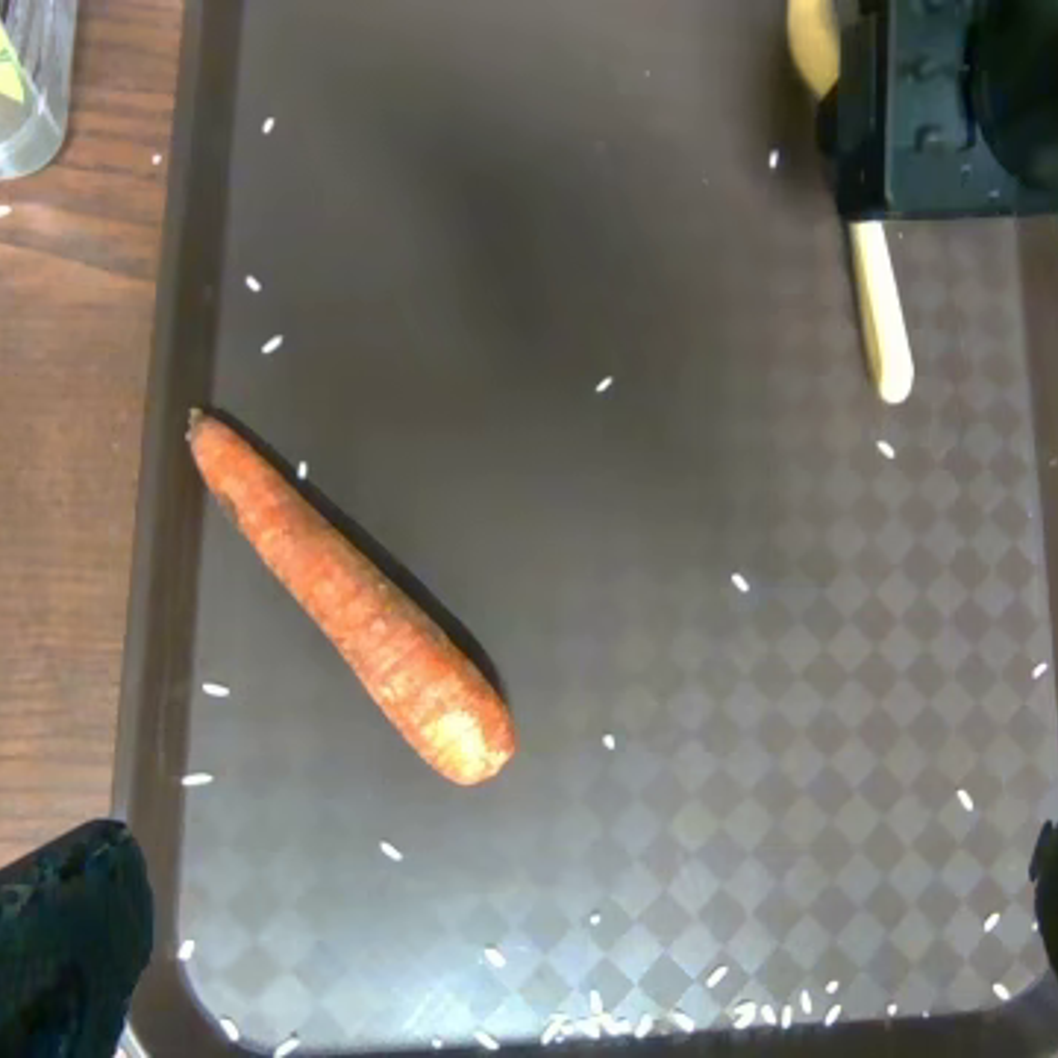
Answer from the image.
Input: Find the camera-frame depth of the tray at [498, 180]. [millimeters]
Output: 309 millimeters
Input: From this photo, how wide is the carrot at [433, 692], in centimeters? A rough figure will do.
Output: 2 centimeters
